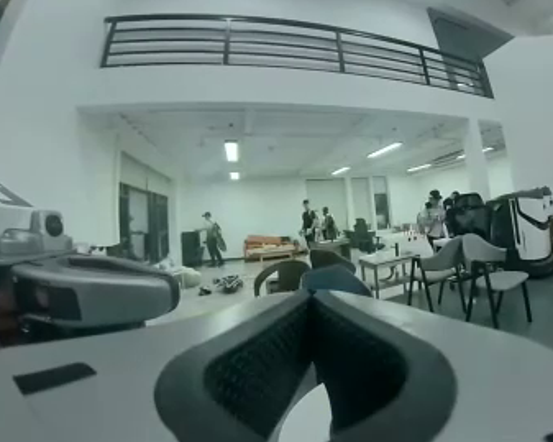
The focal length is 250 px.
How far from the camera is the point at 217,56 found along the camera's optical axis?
10.001 ft

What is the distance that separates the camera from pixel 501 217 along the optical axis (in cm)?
274.5

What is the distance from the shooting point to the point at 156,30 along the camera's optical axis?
2.86 metres

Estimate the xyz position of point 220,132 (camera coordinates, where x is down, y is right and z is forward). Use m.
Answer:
(-1.611, -1.074, 4.400)

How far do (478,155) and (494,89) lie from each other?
6.018 feet

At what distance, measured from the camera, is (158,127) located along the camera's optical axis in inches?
160.10

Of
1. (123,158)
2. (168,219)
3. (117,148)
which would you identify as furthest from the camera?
(168,219)

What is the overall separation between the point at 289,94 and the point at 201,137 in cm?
238.5

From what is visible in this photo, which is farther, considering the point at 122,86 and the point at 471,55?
the point at 471,55

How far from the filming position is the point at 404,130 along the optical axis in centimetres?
484.3

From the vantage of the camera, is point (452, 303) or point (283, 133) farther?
point (283, 133)

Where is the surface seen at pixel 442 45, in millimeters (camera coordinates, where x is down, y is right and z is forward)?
(-4741, 4593, 4799)

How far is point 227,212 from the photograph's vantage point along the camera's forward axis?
7.40 meters

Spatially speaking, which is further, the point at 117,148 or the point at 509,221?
the point at 117,148

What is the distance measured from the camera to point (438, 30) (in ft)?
15.63

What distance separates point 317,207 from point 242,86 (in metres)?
4.68

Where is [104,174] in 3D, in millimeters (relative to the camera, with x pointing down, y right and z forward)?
(-602, -2731, 3545)

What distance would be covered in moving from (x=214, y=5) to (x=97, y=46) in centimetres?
193.3

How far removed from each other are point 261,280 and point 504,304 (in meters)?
2.81

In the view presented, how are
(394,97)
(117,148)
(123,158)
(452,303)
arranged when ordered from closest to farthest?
(452,303), (394,97), (117,148), (123,158)

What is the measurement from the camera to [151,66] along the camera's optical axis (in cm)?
273.5

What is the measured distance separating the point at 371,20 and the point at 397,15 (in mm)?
814

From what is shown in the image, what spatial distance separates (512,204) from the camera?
2589 millimetres
